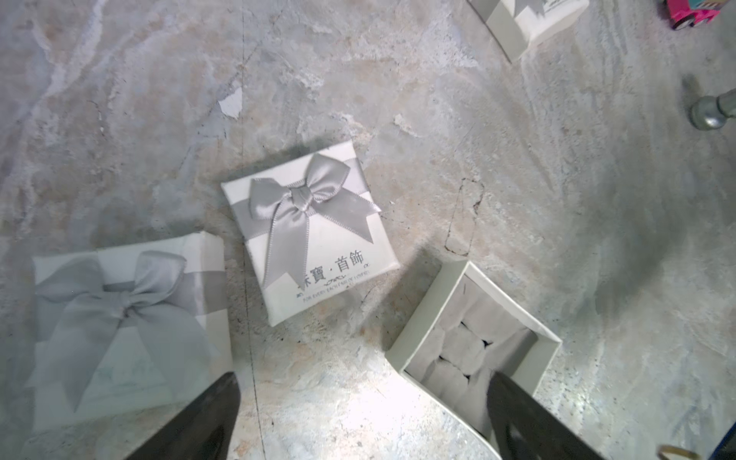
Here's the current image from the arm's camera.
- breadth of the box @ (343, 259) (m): 0.068
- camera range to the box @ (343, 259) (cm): 13.6
